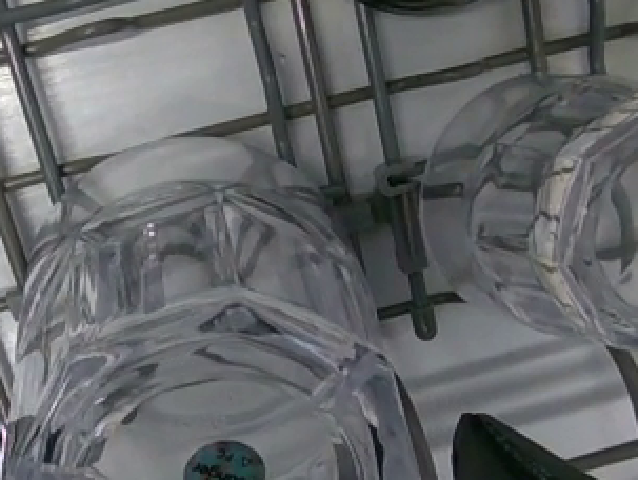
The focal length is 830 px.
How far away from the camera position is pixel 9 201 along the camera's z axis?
204 mm

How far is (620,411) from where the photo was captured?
248 millimetres

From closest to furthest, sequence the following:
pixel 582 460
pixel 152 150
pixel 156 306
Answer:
1. pixel 156 306
2. pixel 152 150
3. pixel 582 460

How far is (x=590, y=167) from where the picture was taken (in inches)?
5.86

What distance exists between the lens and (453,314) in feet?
0.761

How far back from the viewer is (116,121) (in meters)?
0.206

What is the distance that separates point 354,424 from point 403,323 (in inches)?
3.99

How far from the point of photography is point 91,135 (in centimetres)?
20.6

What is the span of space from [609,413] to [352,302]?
13.7 cm

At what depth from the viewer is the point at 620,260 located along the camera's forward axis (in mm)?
151

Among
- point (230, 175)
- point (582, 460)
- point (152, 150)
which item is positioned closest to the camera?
point (230, 175)

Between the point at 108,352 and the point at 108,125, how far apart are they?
4.01 inches

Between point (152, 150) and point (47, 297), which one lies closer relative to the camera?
point (47, 297)

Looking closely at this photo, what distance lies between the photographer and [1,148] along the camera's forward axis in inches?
7.93

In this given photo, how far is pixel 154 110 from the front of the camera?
207mm

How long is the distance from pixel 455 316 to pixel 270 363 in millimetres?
117

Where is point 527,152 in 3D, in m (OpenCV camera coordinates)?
(0.041, -0.017, 0.169)

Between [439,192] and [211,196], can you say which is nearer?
[211,196]

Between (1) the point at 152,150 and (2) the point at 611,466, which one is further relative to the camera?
(2) the point at 611,466

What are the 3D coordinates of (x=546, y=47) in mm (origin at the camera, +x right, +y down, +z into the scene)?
(58, -49, 222)

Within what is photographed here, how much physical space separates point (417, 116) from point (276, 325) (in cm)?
11.1

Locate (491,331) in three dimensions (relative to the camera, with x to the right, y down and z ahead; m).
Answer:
(0.048, 0.026, 0.235)

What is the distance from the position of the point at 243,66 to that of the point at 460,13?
5.6cm
